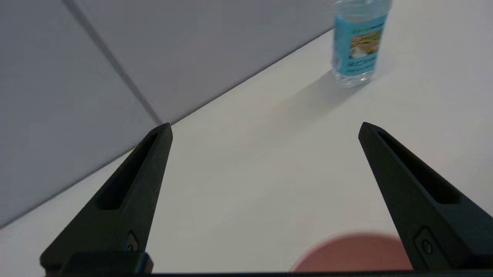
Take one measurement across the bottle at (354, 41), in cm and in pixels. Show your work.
Real span ~ 6.0 cm
Edges: (333, 39), (379, 44)
Apparent span = sqrt((379 - 333)**2 + (44 - 39)**2) = 46 px
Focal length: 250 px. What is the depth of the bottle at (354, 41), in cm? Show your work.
Depth = focal length * real span / apparent span = 250 * 6.0 / 46 = 32.6 cm
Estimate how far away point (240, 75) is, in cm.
43.2
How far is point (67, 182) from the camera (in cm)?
37.4
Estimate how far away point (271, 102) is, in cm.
39.6
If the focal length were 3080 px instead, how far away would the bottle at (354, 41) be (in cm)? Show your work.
Depth = focal length * real span / apparent span = 3080 * 6.0 / 46 = 401.7 cm
